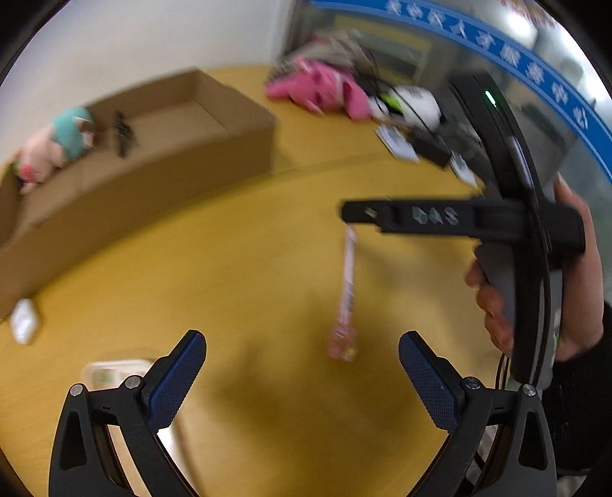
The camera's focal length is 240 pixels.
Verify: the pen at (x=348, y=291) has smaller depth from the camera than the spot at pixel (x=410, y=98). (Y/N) Y
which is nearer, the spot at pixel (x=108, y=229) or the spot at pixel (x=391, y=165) spot at pixel (x=108, y=229)
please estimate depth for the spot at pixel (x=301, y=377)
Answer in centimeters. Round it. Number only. 17
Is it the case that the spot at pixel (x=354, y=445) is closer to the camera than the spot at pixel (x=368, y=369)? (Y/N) Y
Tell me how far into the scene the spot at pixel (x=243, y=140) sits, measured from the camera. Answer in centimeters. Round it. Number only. 21
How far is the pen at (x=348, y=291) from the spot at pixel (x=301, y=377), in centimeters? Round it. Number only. 9
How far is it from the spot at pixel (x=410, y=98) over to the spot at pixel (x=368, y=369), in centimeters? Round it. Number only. 61
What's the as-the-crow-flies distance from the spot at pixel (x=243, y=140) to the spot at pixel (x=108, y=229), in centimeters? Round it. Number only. 17
